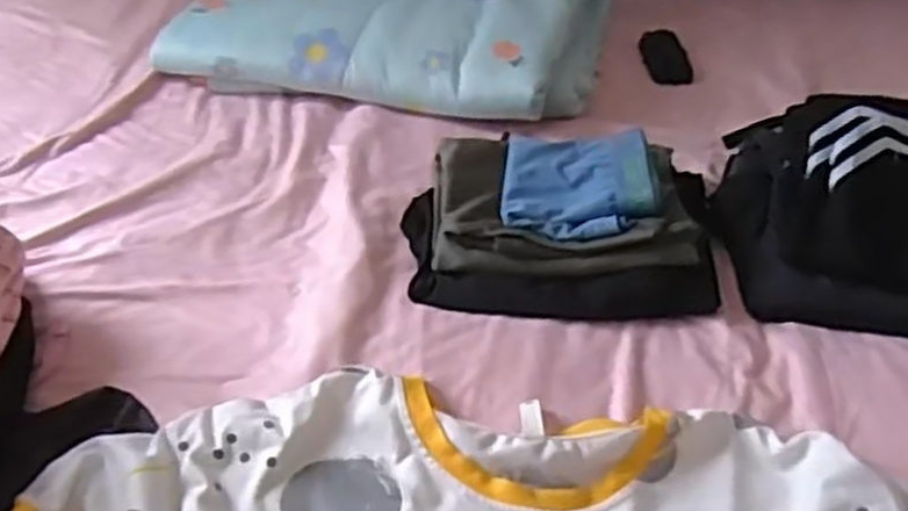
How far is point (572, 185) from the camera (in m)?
0.85
